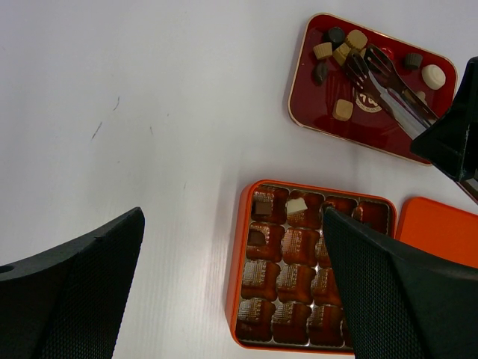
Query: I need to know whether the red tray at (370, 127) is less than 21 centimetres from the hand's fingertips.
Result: No
